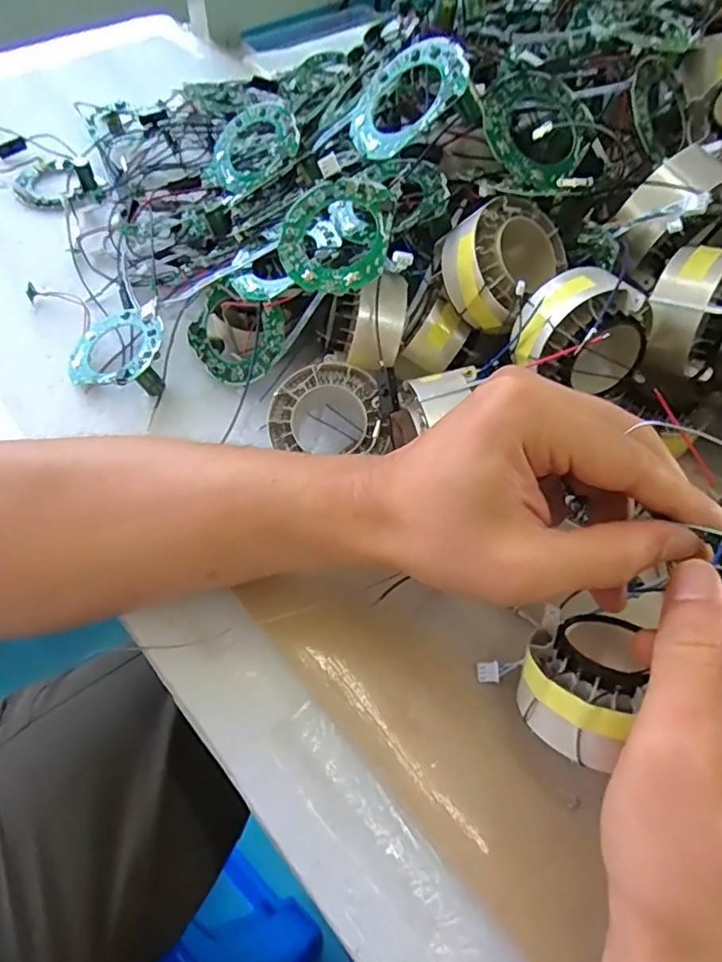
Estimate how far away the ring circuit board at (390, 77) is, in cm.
30.1
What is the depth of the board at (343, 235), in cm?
30.9
